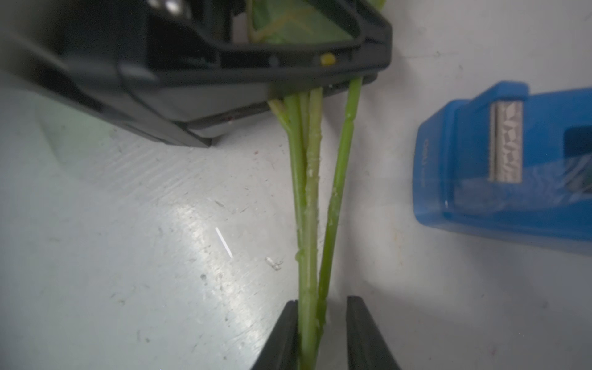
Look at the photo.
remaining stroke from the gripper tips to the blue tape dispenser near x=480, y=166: 9 millimeters
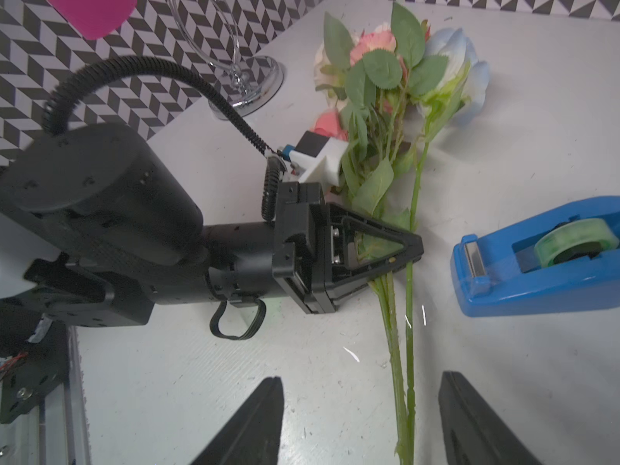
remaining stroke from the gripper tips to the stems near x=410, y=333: 86 millimeters
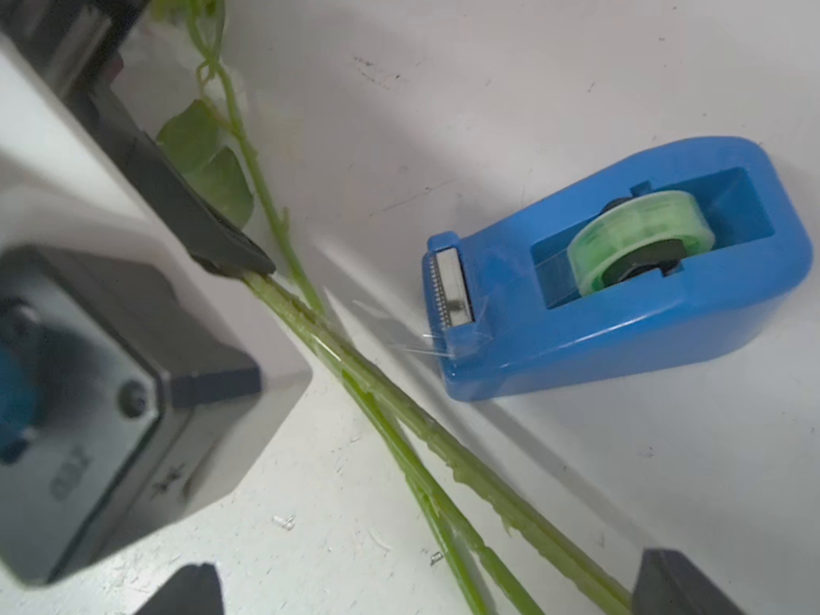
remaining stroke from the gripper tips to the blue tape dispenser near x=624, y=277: 90 millimeters
